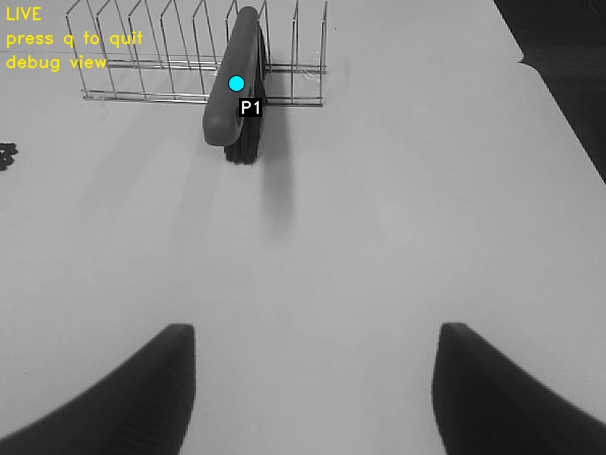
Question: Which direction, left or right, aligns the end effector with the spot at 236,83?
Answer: Left, judging by the image.

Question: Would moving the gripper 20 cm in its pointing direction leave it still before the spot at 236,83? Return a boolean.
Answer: True

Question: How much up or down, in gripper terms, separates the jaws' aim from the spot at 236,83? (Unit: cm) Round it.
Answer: That's 3 cm up, gripper frame.

